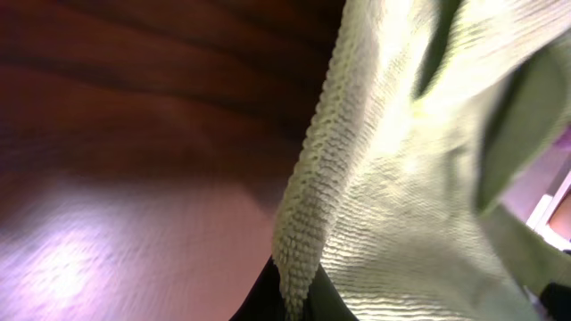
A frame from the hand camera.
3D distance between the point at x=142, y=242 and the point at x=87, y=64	0.058 m.
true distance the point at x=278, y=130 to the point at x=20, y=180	0.077 m.
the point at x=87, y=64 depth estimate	0.068 m.
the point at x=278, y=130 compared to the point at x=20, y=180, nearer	The point at x=20, y=180.
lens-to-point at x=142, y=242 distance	0.097 m.
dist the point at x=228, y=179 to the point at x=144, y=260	0.040 m.
